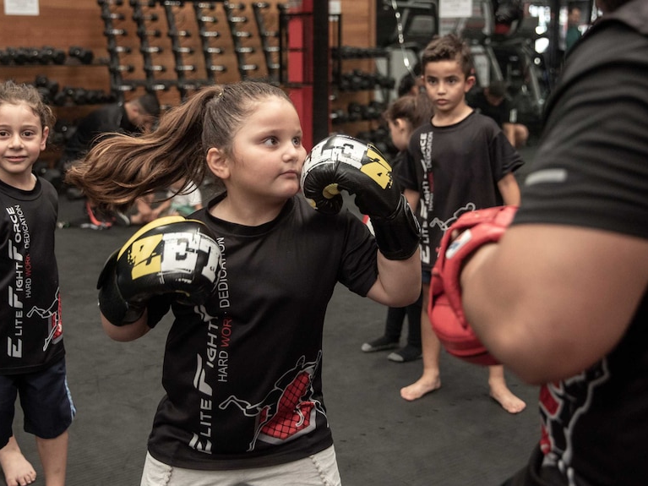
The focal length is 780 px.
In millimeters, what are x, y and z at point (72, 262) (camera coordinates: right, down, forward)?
(-1647, 127, 5101)

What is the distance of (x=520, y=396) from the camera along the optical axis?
3.13 metres

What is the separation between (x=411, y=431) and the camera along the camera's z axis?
2.80 metres

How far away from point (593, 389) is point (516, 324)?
170 millimetres

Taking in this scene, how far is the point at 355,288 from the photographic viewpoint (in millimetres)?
1523

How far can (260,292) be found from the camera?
1.46 metres

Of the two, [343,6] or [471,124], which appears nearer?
[471,124]

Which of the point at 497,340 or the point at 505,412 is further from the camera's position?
the point at 505,412

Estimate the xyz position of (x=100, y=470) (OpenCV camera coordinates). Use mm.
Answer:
(-708, 718, 2466)

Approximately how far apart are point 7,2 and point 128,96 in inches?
58.2

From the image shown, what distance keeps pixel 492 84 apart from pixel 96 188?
541cm

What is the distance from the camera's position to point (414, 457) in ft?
8.54

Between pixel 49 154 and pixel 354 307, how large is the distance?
468 cm

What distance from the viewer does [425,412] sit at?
2971mm

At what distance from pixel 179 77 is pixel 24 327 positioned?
21.3 feet

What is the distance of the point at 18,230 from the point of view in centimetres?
208

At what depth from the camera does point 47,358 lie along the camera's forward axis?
2.15 metres

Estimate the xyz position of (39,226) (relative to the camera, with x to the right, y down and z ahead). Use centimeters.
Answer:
(-78, -4, 214)

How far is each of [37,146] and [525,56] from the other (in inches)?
357

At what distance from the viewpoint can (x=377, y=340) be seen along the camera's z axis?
367 centimetres

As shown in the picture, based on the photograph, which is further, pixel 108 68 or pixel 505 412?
pixel 108 68

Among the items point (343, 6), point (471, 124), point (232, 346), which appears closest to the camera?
point (232, 346)

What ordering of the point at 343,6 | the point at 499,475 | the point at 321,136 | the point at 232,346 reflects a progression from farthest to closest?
the point at 343,6 > the point at 321,136 > the point at 499,475 > the point at 232,346
